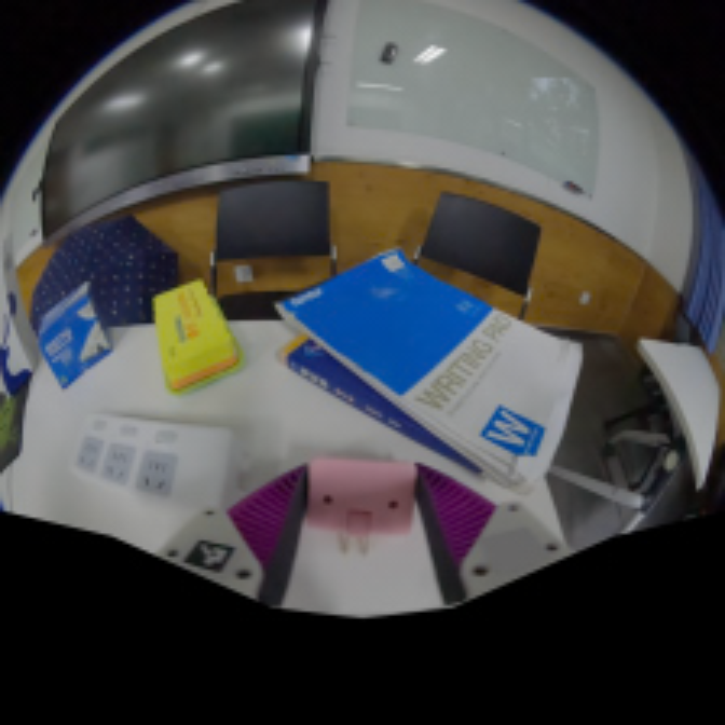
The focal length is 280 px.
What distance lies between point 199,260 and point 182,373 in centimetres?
127.0

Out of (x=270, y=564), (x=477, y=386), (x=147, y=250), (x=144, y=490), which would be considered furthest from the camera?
(x=147, y=250)

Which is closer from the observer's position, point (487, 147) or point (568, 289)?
point (487, 147)

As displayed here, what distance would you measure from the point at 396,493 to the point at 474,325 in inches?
8.96

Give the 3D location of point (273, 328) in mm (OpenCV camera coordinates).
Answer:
(-106, -39, 322)

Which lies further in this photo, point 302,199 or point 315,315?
point 302,199

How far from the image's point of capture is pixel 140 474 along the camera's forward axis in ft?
0.466

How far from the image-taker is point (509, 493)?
192mm

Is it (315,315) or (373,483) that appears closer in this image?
(373,483)

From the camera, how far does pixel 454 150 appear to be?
960 mm

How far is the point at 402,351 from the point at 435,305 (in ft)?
0.327

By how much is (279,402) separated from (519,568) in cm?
22.3

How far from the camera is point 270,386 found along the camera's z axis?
0.844 feet

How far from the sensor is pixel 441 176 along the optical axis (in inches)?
40.84

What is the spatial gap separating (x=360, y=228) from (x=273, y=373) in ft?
3.660

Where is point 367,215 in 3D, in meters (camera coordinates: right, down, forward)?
(0.020, -0.656, 1.154)

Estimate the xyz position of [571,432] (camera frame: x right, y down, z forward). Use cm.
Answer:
(116.0, 39.4, 121.8)

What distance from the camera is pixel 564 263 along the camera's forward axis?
4.545ft

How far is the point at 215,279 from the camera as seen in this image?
3.115 ft

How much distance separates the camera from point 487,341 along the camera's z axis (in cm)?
29.5

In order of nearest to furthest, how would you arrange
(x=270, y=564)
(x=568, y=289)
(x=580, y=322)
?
(x=270, y=564)
(x=568, y=289)
(x=580, y=322)

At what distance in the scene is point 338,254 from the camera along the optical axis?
1.272 m

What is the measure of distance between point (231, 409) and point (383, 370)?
141mm
